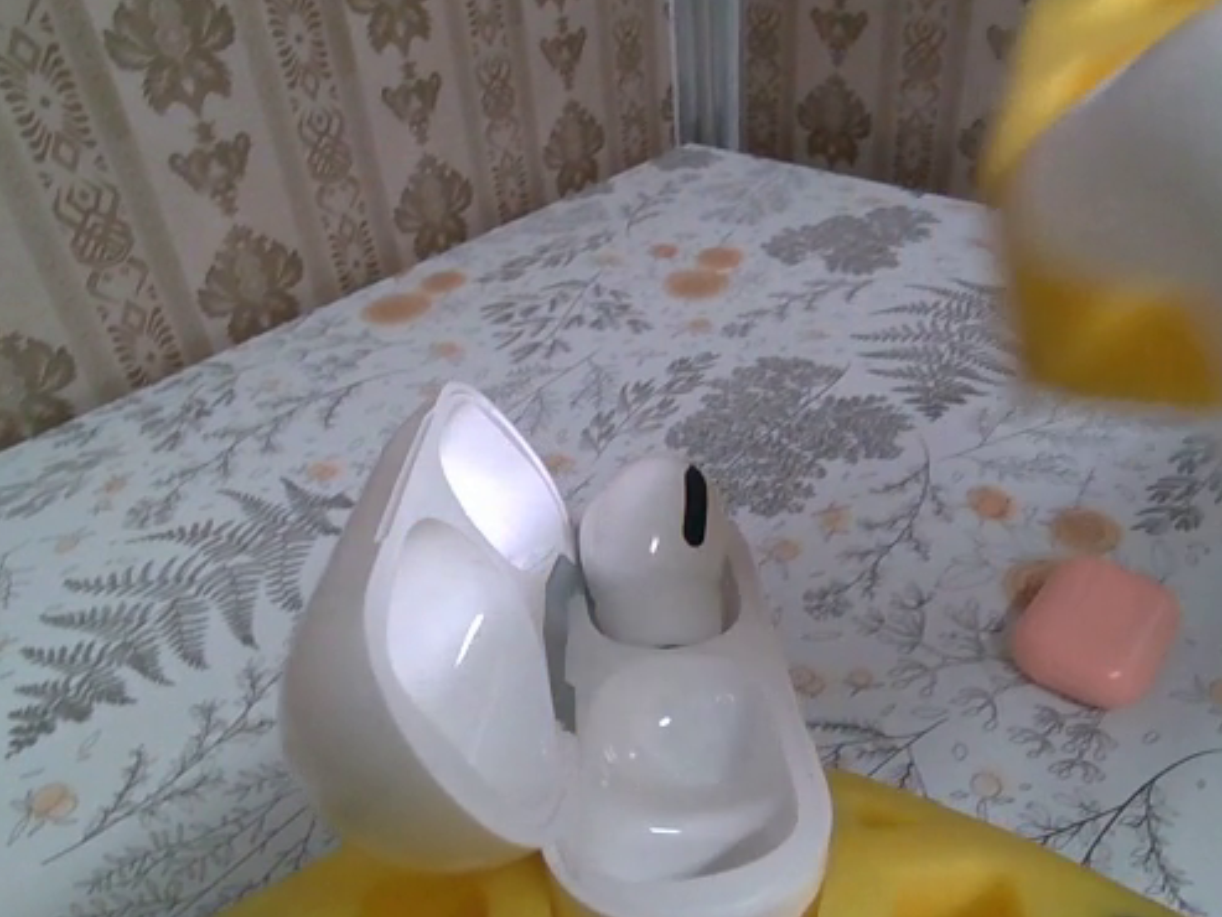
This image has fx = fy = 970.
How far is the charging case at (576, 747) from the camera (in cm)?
6.5
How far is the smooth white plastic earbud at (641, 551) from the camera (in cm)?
9.4
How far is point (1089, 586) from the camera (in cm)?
33.4
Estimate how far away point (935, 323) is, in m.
0.536
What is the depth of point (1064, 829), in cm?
28.3
